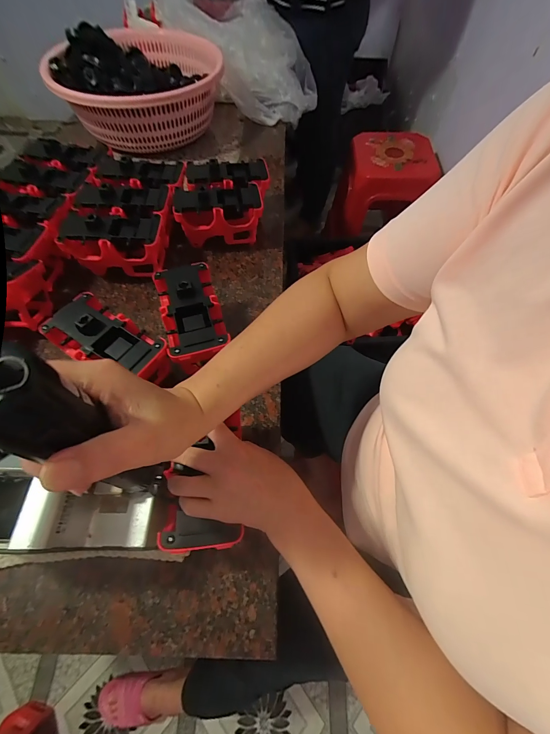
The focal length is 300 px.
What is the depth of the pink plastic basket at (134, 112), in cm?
71.4
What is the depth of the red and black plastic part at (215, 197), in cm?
57.3
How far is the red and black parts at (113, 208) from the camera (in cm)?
54.7
